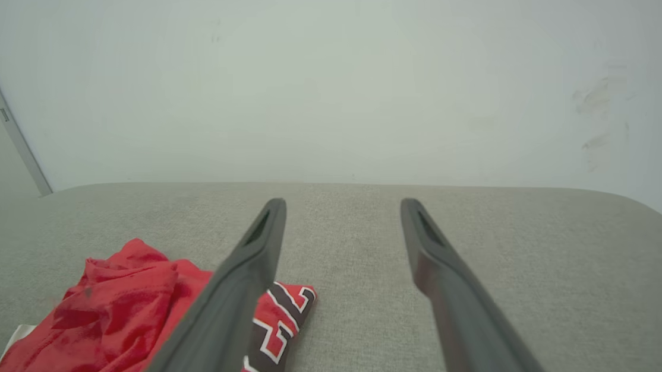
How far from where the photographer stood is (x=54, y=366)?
0.636 ft

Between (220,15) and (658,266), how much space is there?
77.2 cm

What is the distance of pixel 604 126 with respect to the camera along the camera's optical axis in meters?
0.515

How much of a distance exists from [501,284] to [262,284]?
10.20 inches

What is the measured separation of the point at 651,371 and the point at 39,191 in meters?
1.380

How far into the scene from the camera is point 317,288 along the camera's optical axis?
0.894 ft

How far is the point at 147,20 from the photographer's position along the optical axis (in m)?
0.628

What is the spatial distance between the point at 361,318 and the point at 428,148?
1.496 feet

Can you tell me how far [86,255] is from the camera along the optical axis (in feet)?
1.165

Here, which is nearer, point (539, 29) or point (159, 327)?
point (159, 327)

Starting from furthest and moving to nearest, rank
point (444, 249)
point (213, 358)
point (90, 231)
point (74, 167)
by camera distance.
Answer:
1. point (74, 167)
2. point (90, 231)
3. point (444, 249)
4. point (213, 358)

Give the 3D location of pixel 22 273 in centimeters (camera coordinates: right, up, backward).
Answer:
(-36.7, -10.5, -33.4)

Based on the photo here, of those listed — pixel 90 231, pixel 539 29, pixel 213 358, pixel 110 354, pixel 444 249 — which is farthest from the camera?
pixel 539 29

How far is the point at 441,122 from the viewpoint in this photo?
58.4 cm

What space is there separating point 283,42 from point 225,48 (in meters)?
0.131

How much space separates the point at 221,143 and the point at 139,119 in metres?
0.230

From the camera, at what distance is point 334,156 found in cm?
66.6

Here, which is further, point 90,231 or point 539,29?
point 539,29

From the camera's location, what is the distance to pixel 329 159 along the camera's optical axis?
67.0 cm

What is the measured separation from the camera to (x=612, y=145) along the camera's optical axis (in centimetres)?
52.4

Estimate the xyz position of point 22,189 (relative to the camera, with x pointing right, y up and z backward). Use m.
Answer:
(-0.950, -0.011, -0.875)

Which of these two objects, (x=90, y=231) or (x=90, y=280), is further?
(x=90, y=231)

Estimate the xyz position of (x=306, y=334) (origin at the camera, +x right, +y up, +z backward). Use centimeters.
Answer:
(-2.0, -12.0, -23.2)
